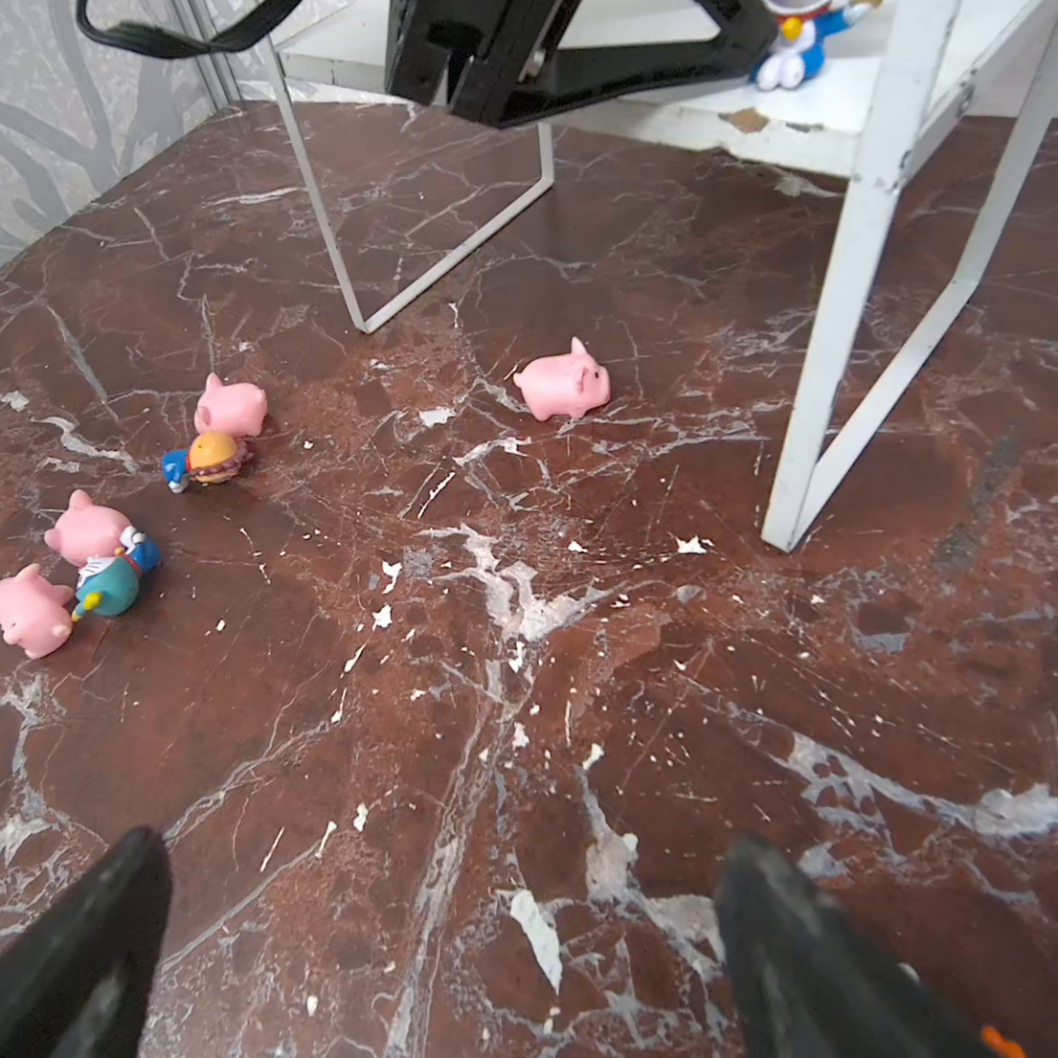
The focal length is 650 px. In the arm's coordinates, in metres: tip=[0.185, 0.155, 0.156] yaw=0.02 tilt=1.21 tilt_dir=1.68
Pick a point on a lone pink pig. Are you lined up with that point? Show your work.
Lone pink pig: pixel (564, 384)
Where the gripper would land if it went straight down: (537, 995)
Gap right in the image ~ 0.043 m
Gap up in the image ~ 0.239 m
Image right, in the arm's axes = (cos(yaw), sin(yaw)) = (cos(0.02), sin(0.02)) = (1.000, 0.020)
Image up, in the arm's axes = (-sin(yaw), cos(yaw)) = (-0.020, 1.000)
Move = gap right * image right + gap up * image up = 0.043 * (1.000, 0.020) + 0.239 * (-0.020, 1.000) = (0.038, 0.240) m
New position = tip + move = (0.185, 0.155) + (0.038, 0.240) = (0.223, 0.395) m
Distance to move = sqrt(0.038**2 + 0.240**2) = 0.243 m
Lined up (within 0.02 m)? 0.243 >= 0.02, so no
